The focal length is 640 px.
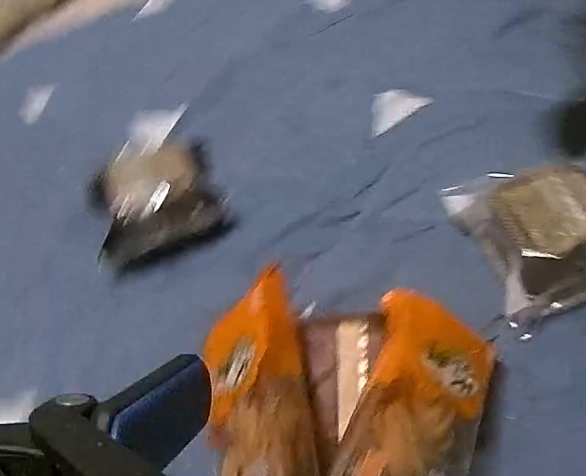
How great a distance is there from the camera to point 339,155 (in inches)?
15.10

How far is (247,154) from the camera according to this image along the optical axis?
1.324 feet

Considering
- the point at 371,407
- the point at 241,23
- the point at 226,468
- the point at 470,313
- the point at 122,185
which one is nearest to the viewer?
the point at 371,407

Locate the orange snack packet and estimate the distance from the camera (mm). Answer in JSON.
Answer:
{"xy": [402, 419], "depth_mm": 210}

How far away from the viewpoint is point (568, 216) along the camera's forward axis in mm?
273

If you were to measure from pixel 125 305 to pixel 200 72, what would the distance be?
213mm

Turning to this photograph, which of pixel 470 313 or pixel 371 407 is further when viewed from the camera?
pixel 470 313

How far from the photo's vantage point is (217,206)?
1.158 feet

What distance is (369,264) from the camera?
32.4 centimetres

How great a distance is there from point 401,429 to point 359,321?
8.5 centimetres

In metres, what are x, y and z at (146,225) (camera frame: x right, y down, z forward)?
(-0.081, -0.006, 0.343)

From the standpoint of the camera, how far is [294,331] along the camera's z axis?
0.274 m

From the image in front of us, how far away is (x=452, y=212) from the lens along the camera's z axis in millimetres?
333

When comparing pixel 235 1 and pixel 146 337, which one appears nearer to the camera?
pixel 146 337

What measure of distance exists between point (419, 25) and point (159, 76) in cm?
20.5

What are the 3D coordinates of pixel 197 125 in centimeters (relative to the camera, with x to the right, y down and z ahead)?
(-6.7, -7.6, 43.2)

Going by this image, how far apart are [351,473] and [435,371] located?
6.0 cm

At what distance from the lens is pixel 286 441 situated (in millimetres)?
231
